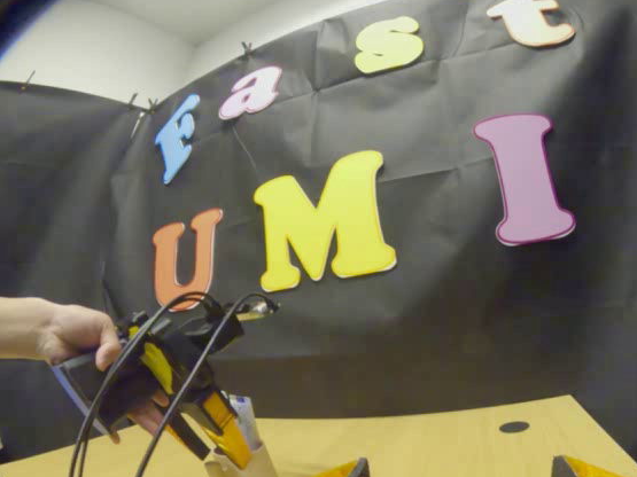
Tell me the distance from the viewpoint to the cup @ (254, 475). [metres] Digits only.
0.360

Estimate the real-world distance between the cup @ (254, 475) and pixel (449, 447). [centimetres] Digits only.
32.8

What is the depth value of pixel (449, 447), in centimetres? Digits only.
47.8

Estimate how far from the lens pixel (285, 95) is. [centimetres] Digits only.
113.2

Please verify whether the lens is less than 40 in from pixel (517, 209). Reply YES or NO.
YES

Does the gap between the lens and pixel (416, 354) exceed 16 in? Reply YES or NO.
YES

